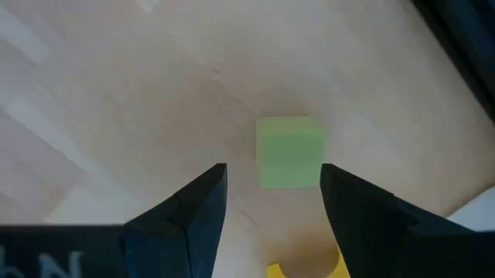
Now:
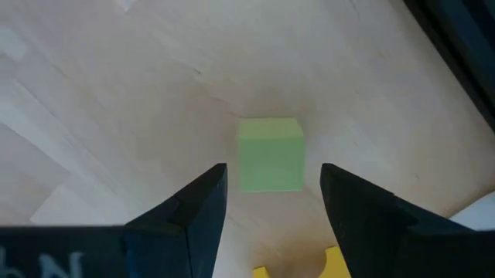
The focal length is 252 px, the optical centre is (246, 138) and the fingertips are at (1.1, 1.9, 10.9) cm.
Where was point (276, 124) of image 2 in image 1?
[292, 122]
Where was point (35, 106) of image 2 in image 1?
[51, 104]
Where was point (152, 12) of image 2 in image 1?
[170, 12]
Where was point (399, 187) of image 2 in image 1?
[406, 183]
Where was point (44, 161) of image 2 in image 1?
[60, 161]
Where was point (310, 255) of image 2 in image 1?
[323, 251]
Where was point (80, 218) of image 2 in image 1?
[94, 218]
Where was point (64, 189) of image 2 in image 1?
[79, 189]
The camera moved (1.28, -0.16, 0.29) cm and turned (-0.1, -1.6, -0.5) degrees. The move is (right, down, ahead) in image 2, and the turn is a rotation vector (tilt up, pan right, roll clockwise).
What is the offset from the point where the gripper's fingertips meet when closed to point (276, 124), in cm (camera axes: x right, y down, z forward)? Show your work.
Match in image 1: (292, 122)
Lens distortion: small
With the camera's turn undone = (292, 122) rotated by (0.1, 1.6, 0.5) degrees = (299, 122)
Shift in x = 299 − 276 = 23 px
Pixels from centre = 299 − 246 = 53 px
Depth = (focal length × move right − pixels from centre × move ahead) ÷ shift = (252 × 1.28 − 53 × 0.29) ÷ 23 = (322.56 − 15.37) ÷ 23 = 307.19 ÷ 23 = 13.4 cm
Right of the camera = (x − centre x) × depth ÷ focal length = (276 − 246) × 13.4 ÷ 252 = 1.6 cm
Down from the camera = (y − centre y) × depth ÷ focal length = (124 − 138) × 13.4 ÷ 252 = -0.7 cm
From the fingertips = (right, down, depth) − fingertips = (1.6, -0.7, 13.4) − (1.1, 1.9, 10.9) = (0.5, -2.6, 2.5) cm
If I closed now, would that point be between the fingertips? no
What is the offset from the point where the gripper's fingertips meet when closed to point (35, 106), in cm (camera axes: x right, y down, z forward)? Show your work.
Match in image 1: (51, 104)
Lens distortion: small
With the camera's turn undone = (51, 104) rotated by (0.1, 1.6, 0.5) degrees = (62, 103)
Shift in x = 62 − 35 = 27 px
Pixels from centre = 62 − 246 = -184 px
Depth = (focal length × move right − pixels from centre × move ahead) ÷ shift = (252 × 1.28 − (-184) × 0.29) ÷ 27 = (322.56 − (-53.36)) ÷ 27 = 375.92 ÷ 27 = 13.9 cm
Right of the camera ≈ -11.8 cm
Down from the camera ≈ -1.8 cm
From the fingertips = (right, down, depth) − fingertips = (-11.8, -1.8, 13.9) − (1.1, 1.9, 10.9) = (-12.9, -3.7, 3.0) cm
If I closed now, would that point be between the fingertips? no
